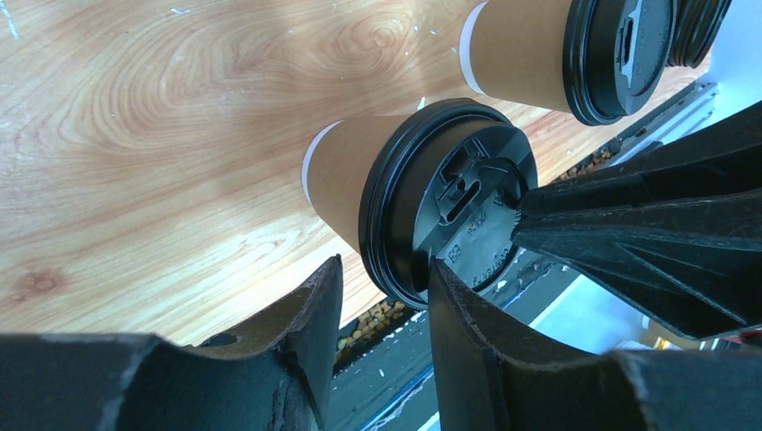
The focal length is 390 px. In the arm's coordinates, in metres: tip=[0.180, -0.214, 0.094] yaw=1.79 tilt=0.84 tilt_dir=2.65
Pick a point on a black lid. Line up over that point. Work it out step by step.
Black lid: pixel (453, 170)
Spot straight below the gripper: (384, 264)
Error right in the image ≈ 0.021 m
Error up in the image ≈ 0.037 m
Image right, in the arm's axes = (cos(yaw), sin(yaw)) = (cos(1.79), sin(1.79)) = (-0.217, 0.976)
Image up, in the arm's axes = (-sin(yaw), cos(yaw)) = (-0.976, -0.217)
Move = error right * image right + error up * image up = 0.021 * (-0.217, 0.976) + 0.037 * (-0.976, -0.217) = (-0.041, 0.012) m
Target = tip + move = (0.180, -0.214) + (-0.041, 0.012) = (0.139, -0.202) m
Length of the move = sqrt((-0.041)^2 + 0.012^2) = 0.043 m
Lined up already (within 0.02 m)? 0.043 >= 0.02, so no
